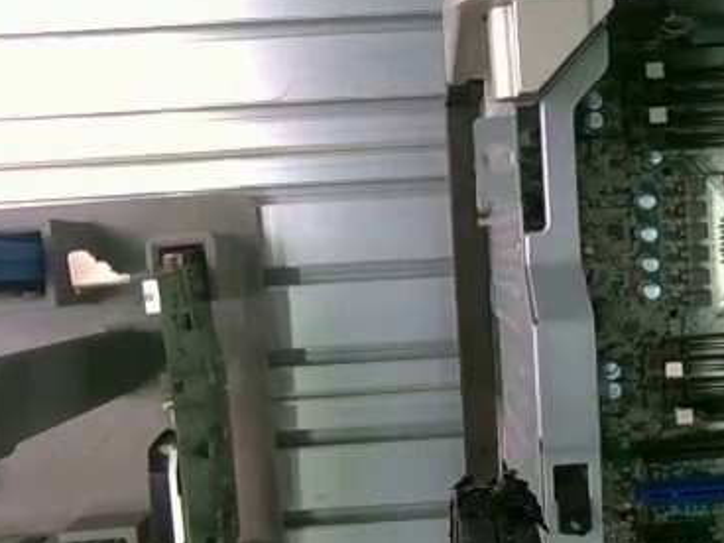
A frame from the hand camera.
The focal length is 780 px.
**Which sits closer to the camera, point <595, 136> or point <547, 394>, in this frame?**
Point <547, 394>.

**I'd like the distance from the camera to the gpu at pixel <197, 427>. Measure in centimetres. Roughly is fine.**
Approximately 32 cm.

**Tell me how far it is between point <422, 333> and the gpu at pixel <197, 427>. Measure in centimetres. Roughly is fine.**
Approximately 12 cm.

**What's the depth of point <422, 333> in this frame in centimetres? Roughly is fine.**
Approximately 38 cm.

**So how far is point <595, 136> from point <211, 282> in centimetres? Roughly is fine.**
Approximately 18 cm.

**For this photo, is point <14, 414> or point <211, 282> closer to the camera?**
Point <14, 414>.

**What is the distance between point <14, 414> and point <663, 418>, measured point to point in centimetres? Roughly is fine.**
Approximately 27 cm.

